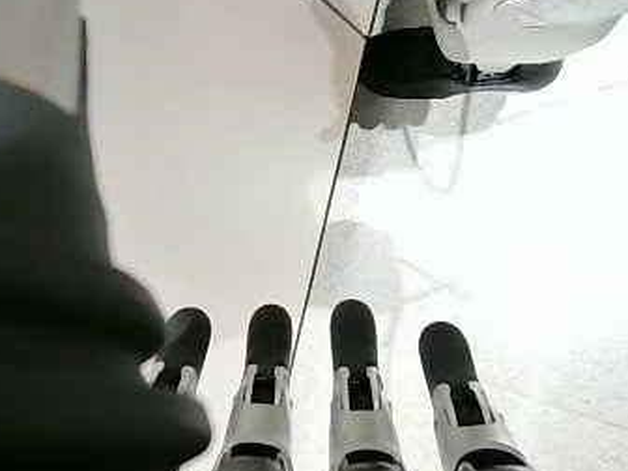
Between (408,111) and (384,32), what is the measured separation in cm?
9.5

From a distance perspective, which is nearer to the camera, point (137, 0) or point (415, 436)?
point (137, 0)

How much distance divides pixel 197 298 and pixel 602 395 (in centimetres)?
41.8

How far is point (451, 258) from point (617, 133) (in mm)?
187

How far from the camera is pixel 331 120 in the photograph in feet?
1.63

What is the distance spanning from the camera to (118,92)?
0.736 feet

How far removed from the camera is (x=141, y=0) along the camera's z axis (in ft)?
0.72

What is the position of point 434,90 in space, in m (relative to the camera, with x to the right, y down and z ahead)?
(0.112, -0.135, 0.544)

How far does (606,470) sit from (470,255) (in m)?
0.23

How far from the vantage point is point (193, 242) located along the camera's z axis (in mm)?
327

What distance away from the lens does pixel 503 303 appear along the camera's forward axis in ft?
1.94

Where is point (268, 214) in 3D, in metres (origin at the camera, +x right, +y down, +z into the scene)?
(-0.034, -0.016, 0.431)

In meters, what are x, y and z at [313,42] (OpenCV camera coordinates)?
(-0.001, -0.137, 0.409)

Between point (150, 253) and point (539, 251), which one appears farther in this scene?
point (539, 251)

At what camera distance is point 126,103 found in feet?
0.76

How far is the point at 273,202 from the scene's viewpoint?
43.1cm

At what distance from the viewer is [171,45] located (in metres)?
0.25

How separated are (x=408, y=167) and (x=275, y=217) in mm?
205

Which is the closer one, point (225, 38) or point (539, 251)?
point (225, 38)

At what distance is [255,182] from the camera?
389 mm

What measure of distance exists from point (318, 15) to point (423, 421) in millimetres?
417
